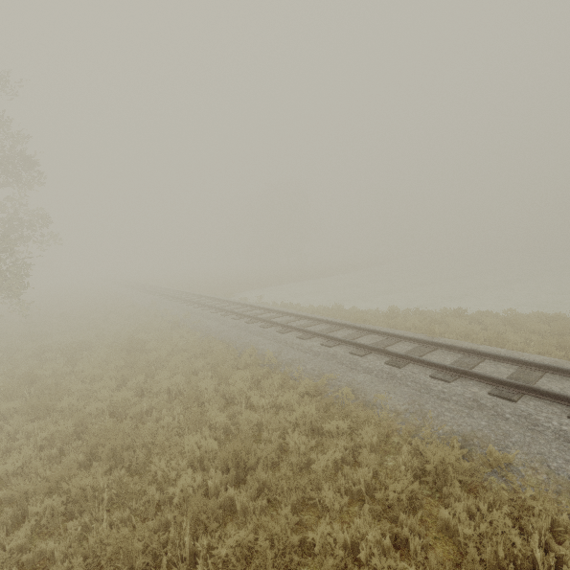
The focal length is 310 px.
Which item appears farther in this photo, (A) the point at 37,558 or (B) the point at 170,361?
(B) the point at 170,361

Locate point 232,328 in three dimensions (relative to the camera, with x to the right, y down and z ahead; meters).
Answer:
(-2.40, 1.97, 13.75)

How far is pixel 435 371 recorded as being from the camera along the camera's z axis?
302 inches

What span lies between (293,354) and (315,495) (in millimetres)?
5332

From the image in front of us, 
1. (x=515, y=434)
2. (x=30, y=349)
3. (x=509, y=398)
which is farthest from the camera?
(x=30, y=349)

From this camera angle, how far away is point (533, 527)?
398 cm

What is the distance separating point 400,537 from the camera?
395 centimetres

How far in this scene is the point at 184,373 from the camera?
951cm

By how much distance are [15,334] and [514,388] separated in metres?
20.0

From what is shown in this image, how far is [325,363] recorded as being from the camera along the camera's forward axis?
29.4 ft

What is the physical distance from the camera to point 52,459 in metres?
5.88

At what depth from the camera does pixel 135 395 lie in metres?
8.58

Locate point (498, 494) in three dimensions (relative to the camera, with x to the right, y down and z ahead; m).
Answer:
(3.07, 3.03, 4.42)

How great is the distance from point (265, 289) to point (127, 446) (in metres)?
25.6

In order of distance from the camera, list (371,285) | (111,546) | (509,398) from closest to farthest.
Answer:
(111,546), (509,398), (371,285)

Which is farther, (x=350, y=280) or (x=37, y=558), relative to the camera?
(x=350, y=280)

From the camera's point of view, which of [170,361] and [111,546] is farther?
[170,361]

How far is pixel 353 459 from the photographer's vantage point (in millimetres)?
5647

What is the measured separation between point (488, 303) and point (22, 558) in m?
23.5

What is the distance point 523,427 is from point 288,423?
167 inches

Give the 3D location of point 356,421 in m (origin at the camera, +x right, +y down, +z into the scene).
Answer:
(1.55, 2.96, 6.62)

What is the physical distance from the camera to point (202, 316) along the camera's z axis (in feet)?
54.2
